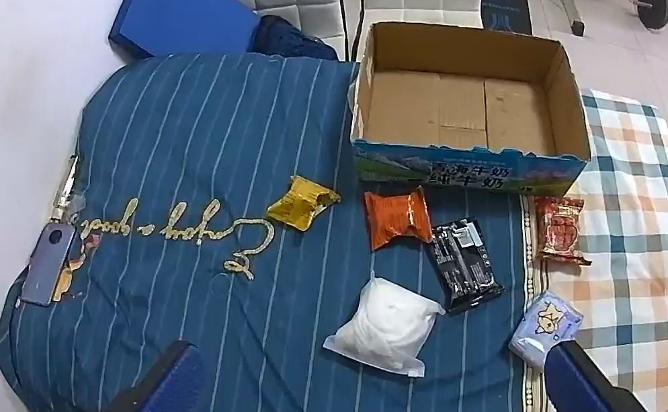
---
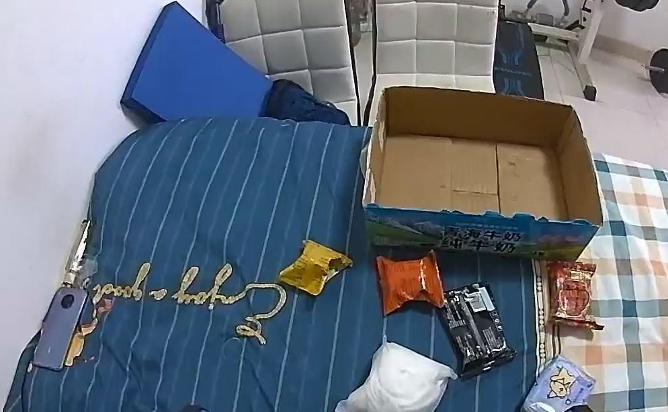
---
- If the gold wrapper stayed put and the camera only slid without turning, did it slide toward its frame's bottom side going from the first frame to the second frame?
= no
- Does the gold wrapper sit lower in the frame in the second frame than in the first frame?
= yes
